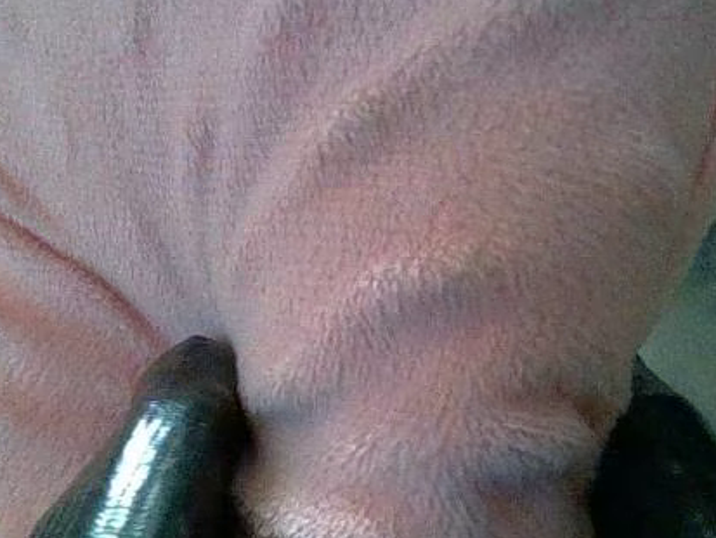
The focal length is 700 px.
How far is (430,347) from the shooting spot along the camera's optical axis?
2.45 inches

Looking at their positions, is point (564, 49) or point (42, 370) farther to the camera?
point (42, 370)

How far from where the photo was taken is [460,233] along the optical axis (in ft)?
0.204

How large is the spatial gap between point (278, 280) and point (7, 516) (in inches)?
2.26

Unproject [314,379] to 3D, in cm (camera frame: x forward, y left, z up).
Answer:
(6.7, 0.4, -1.1)

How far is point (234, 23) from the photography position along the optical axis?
7.9 cm

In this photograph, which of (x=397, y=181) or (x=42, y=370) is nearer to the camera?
(x=397, y=181)

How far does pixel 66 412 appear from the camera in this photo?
103 mm

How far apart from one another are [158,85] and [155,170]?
1.1 centimetres

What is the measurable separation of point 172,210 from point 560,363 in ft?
0.179

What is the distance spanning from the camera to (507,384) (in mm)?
61

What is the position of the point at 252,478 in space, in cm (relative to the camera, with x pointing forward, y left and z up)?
(7.2, 1.1, -2.2)

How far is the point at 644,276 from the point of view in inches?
2.54

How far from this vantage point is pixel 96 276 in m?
0.108

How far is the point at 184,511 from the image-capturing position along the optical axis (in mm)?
63

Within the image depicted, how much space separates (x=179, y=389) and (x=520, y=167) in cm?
4.0

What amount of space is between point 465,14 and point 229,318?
0.041 metres

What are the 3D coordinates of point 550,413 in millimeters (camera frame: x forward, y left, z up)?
(62, -17, -13)

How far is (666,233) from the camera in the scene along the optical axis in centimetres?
6.5

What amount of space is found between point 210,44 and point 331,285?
3.4cm
